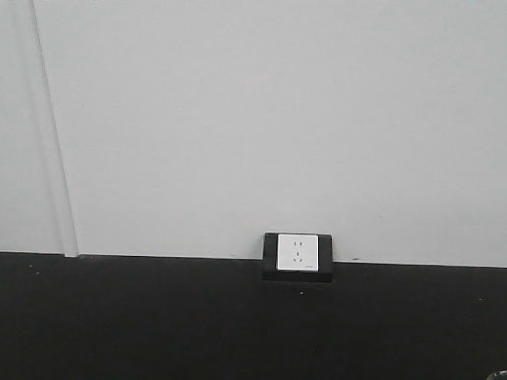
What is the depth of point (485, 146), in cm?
95.2
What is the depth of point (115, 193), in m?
1.035
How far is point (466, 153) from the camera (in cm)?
96.4
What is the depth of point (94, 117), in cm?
97.2
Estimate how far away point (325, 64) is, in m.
0.904
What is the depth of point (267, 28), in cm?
88.0
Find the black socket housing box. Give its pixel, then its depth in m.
(288, 258), 0.998 m
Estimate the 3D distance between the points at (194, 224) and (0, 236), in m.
0.454
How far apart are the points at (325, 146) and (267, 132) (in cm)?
11.9
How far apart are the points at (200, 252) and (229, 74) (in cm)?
39.1
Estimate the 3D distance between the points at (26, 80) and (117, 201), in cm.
29.1
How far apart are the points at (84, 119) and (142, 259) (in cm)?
31.9
